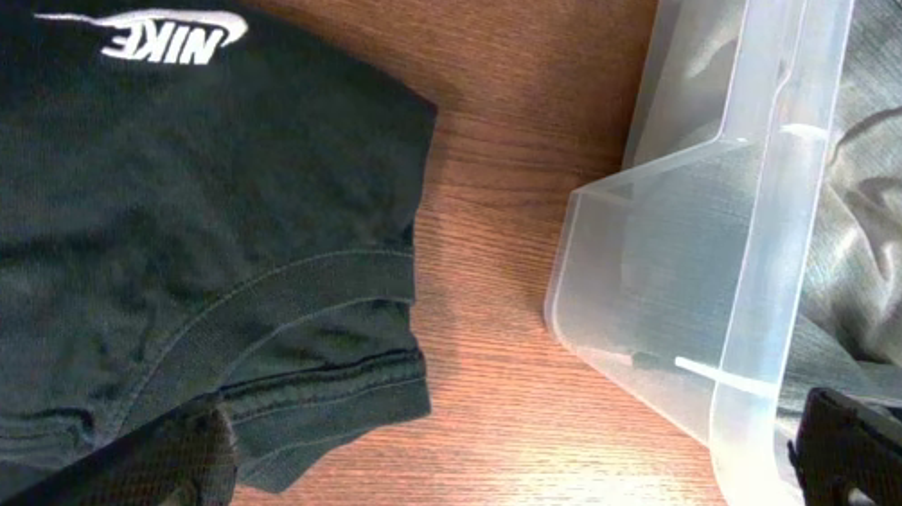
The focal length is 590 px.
### In gripper-forward terms, how far away is the shirt near column 144, row 234 from the tips?
About 8.0 centimeters.

### Is the shirt near column 144, row 234 left or right of the gripper, and by how much?
Left by 11.1 centimeters.

